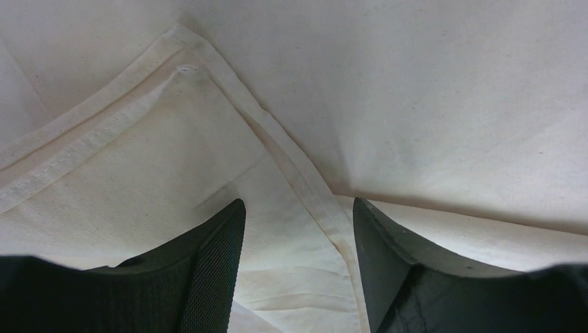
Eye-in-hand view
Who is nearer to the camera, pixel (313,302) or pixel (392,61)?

Pixel (392,61) is closer.

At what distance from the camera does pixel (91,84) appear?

Somewhere near 14.7 cm.

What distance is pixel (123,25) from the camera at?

About 12.3 cm.

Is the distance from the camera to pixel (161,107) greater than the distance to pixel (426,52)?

yes

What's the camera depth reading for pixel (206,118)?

It's about 13.7 cm away.

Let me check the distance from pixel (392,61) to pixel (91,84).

It comes to 14.3 cm.

